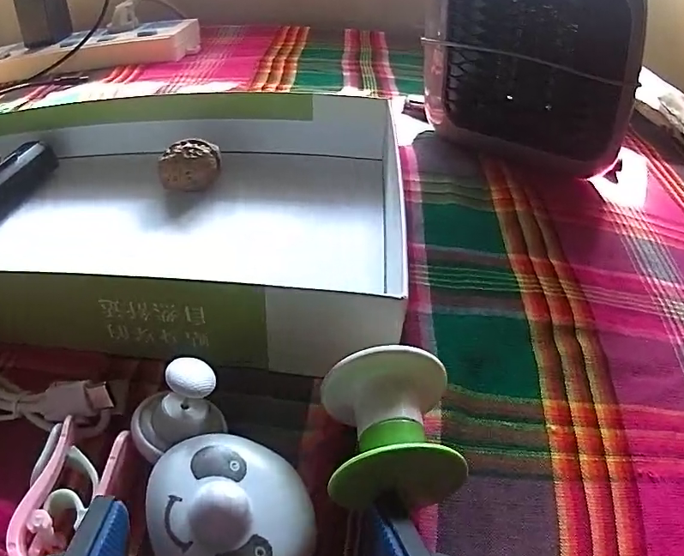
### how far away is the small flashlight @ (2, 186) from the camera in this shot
21.9cm

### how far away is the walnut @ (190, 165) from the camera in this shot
22.1cm

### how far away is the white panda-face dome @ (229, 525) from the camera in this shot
9.5cm

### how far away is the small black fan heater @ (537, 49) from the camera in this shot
23.8cm

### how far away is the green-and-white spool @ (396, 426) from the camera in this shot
11.7cm

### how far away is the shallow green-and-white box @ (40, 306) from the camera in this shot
14.4cm

